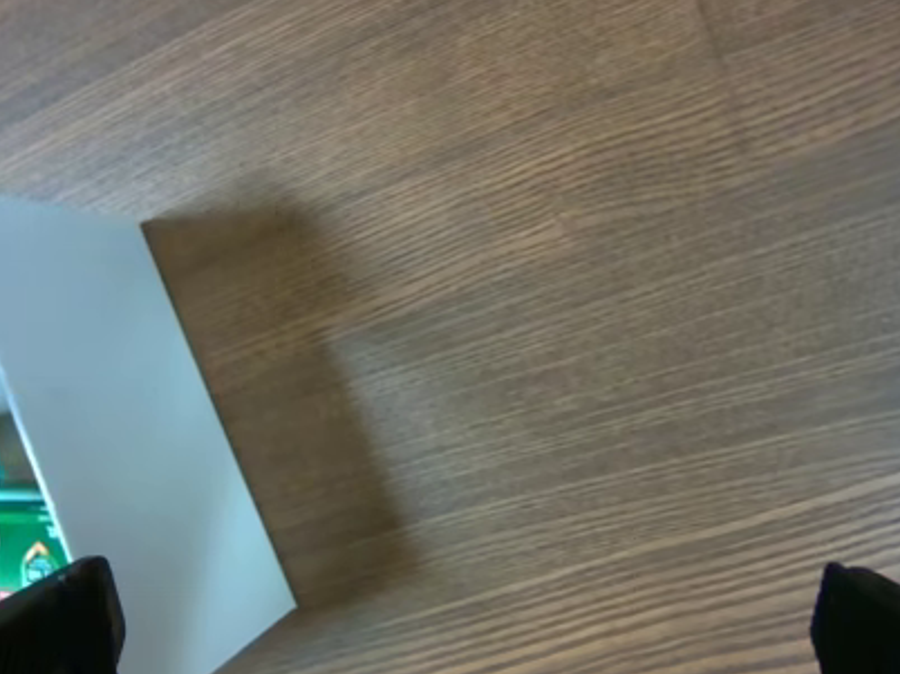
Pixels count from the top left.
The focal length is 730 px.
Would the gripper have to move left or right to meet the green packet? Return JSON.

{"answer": "left"}

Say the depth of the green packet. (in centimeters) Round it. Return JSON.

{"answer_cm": 31}

